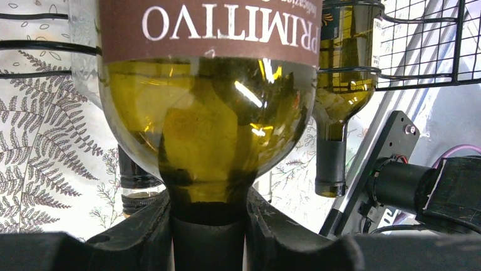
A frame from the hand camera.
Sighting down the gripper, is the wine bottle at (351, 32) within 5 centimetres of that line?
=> No.
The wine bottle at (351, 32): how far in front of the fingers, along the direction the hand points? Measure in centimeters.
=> 14.3 centimetres.
